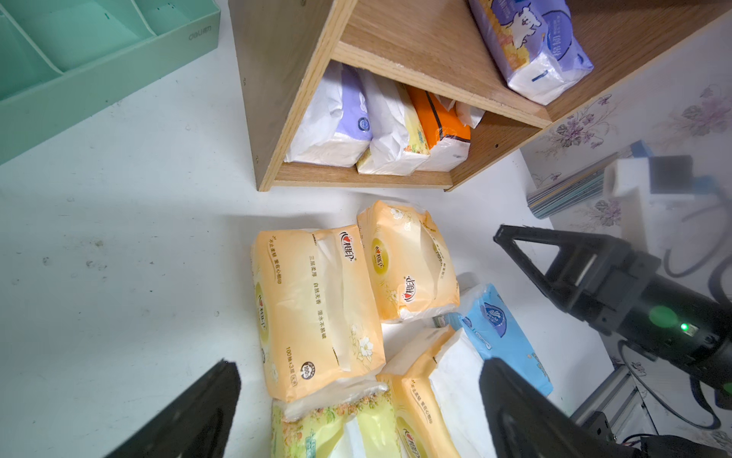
Q: Depth check: which is nearer the camera, the spot at (627,401) or the spot at (408,429)?
A: The spot at (408,429).
Q: The spot at (554,172): less than 40 centimeters from camera? Write 1 for yes and 0 for no.
A: 0
Q: Where along the depth axis is the spot at (636,20), counting from the camera?
A: 25.2 centimeters.
Q: depth of the spot at (86,172)
A: 20.7 centimeters.
Q: Compute the depth of the spot at (604,365) in camera coordinates.
A: 53.9 centimeters.
Q: distance between the spot at (476,302) and the spot at (408,429)?
A: 16.7 centimeters.
